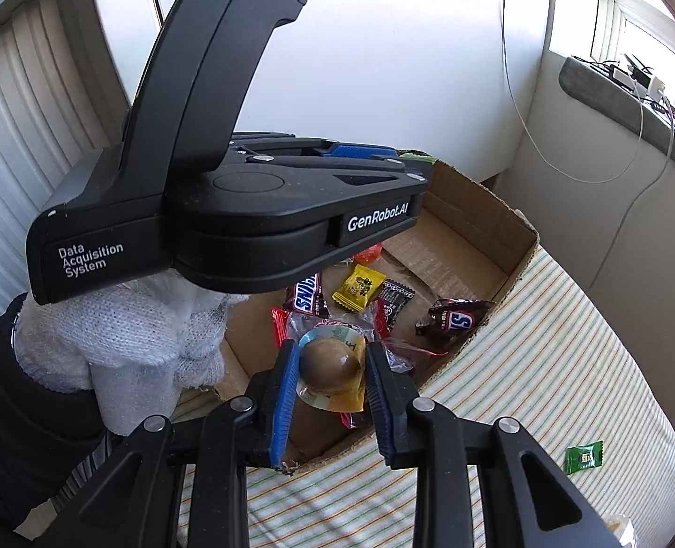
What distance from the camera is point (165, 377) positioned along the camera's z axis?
99mm

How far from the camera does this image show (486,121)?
390 mm

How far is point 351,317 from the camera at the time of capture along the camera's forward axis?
224 millimetres

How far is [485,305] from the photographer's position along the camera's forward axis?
6.21 inches

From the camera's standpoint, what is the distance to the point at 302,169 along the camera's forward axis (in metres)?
0.076

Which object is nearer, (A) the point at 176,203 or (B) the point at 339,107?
(A) the point at 176,203

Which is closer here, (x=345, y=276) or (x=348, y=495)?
(x=348, y=495)

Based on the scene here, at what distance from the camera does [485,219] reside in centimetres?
23.9

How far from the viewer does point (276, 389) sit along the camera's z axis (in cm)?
8.1

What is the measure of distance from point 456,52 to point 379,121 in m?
0.150

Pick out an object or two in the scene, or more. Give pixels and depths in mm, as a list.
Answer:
- striped cloth [538, 379]: 185 mm
- black packet [395, 299]: 223 mm
- box [491, 224]: 234 mm
- yellow candy packet [359, 288]: 230 mm
- white knitted glove [130, 341]: 69 mm

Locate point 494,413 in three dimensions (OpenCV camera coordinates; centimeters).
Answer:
(11.9, 10.4, 17.6)

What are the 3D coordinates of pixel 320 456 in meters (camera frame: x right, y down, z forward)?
(-0.010, 0.115, 0.156)

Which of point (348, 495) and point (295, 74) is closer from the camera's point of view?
point (348, 495)

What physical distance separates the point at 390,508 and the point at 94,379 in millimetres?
185

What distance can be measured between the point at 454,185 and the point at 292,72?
17.8 cm

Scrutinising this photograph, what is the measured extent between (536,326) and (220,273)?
0.860 feet

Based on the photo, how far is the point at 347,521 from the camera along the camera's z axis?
0.138 meters
